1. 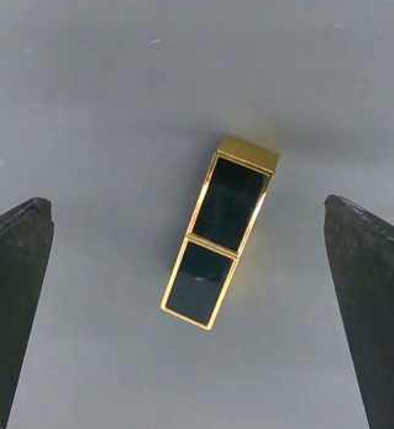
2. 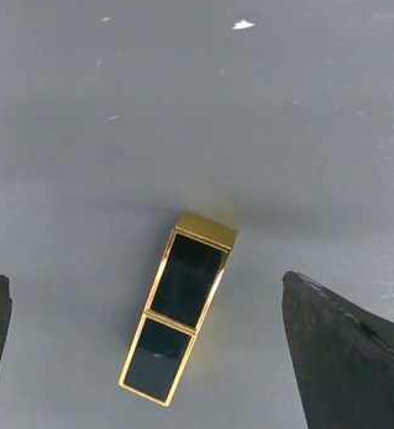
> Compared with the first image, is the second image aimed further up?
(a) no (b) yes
b
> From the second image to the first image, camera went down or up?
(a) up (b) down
b
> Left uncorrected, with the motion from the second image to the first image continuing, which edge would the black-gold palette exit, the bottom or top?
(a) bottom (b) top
b
